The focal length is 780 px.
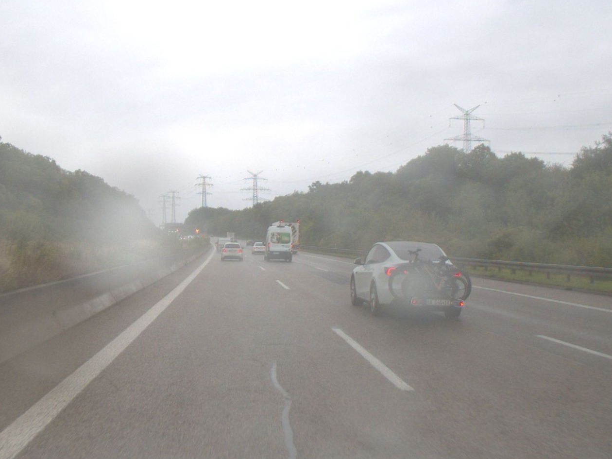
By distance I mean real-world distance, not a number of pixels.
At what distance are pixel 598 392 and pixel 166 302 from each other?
13.0 metres

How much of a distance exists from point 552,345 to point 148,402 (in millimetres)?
7676

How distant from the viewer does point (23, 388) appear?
801 centimetres

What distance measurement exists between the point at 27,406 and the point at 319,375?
3.53 m

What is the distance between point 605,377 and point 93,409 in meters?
6.22

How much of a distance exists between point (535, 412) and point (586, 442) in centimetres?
108

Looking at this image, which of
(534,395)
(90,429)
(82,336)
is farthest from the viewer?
(82,336)

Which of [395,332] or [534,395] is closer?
[534,395]

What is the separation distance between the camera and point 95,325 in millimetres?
14304

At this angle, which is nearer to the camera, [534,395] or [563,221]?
[534,395]

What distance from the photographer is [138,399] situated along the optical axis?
765 cm

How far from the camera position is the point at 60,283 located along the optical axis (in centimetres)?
1315

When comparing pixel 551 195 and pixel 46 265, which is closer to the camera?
pixel 46 265

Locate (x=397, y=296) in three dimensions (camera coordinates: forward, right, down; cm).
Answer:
(1552, 177, 125)

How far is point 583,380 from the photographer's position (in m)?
9.44

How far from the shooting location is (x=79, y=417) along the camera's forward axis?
6.81m

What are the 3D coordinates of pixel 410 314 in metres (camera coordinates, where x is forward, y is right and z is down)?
(15.17, 1.98, 1.56)

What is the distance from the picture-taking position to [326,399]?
311 inches

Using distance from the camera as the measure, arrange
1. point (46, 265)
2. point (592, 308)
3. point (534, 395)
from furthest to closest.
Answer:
point (592, 308), point (46, 265), point (534, 395)

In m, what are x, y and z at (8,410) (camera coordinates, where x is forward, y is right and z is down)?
(6.95, -2.71, 1.57)

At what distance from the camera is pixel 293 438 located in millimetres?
6336

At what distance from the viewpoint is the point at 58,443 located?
6.05m

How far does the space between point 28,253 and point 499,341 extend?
8652 mm
